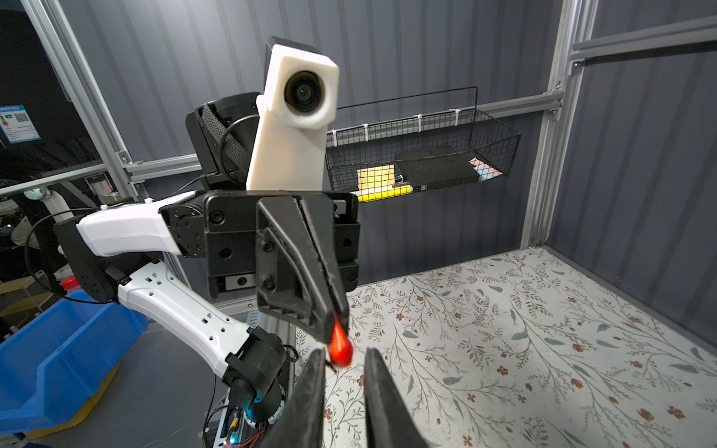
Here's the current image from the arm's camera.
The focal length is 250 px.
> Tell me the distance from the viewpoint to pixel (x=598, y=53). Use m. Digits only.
0.512
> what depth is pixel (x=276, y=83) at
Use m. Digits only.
0.119
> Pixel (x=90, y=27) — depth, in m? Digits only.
0.457
